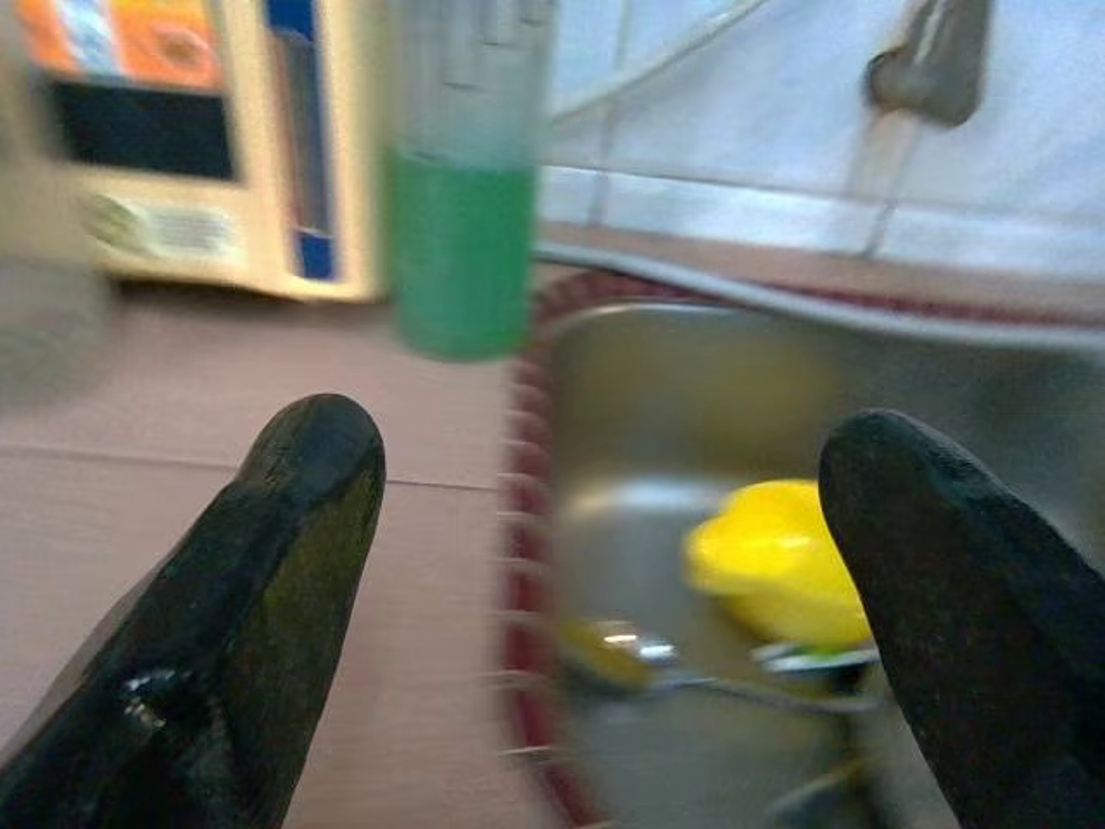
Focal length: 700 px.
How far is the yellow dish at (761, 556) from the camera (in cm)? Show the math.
Physical span ≈ 9.3 cm
Endpoints: (737, 491), (795, 645)
Span in the image = √((795 − 737)² + (645 − 491)²) = 165 px
Distance = focal length × physical span / span in the image = 700 × 9.3 / 165 = 39.5 cm
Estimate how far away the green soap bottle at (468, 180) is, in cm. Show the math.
Physical span ≈ 5.5 cm
Endpoints: (391, 180), (537, 180)
Span in the image = 537 − 391 = 146 px
Distance = focal length × physical span / span in the image = 700 × 5.5 / 146 = 26.4 cm
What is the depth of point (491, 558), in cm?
20.9
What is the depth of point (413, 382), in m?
0.281
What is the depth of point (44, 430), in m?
0.229
